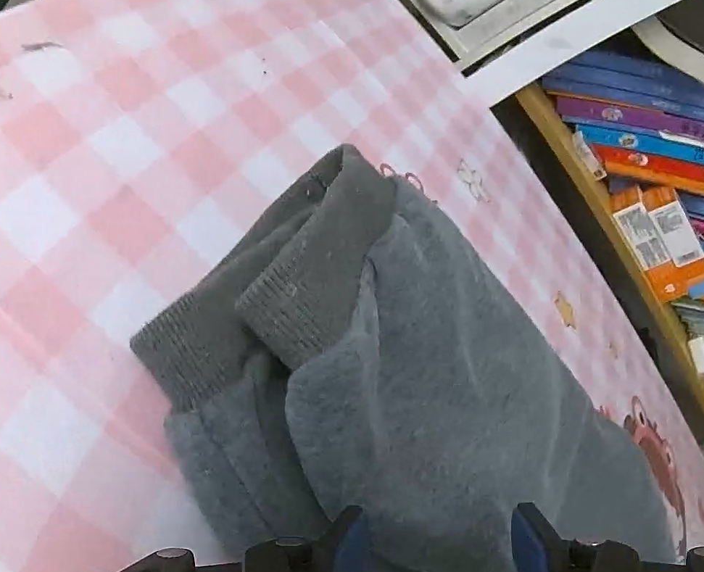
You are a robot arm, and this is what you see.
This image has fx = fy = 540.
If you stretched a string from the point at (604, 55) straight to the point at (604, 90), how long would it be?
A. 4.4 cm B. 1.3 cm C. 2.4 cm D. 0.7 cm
A
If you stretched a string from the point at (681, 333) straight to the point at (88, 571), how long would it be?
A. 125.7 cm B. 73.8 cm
B
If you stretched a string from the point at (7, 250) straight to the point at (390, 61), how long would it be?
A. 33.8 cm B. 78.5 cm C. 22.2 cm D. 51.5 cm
A
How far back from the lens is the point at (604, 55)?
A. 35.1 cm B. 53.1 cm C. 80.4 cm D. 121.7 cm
B
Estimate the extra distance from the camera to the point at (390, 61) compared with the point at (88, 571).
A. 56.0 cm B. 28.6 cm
B
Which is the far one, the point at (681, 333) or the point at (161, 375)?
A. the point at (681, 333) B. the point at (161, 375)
A
